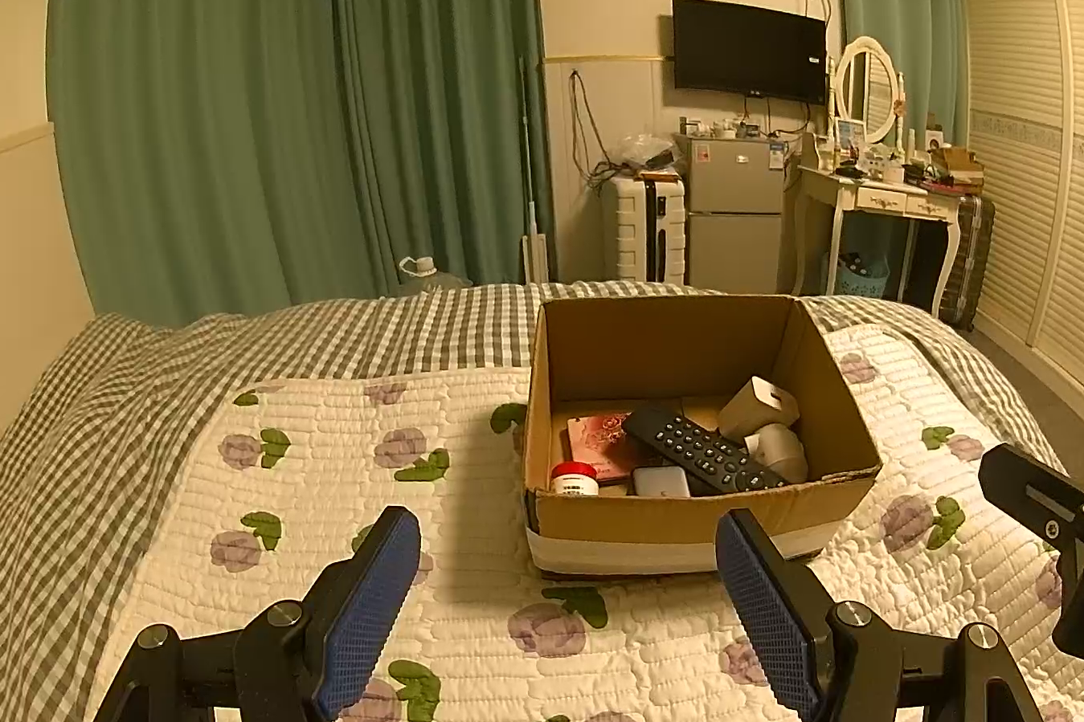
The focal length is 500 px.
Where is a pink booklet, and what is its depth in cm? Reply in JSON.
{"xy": [601, 439], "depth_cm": 40.0}
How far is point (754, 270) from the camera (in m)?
1.891
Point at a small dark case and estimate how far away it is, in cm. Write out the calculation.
Position in the image: (660, 481)
Edge pixels: (633, 482), (687, 482)
Apparent size = 687 − 633 = 54 px
Physical size ≈ 3.8 cm
Depth = focal length × physical size / apparent size = 500 × 3.8 / 54 = 35.2 cm
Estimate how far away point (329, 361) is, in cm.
50.2
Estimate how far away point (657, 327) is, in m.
0.396
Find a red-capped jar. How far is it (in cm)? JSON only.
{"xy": [575, 479], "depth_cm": 34.1}
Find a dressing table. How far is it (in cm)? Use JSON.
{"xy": [881, 197], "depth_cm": 159.2}
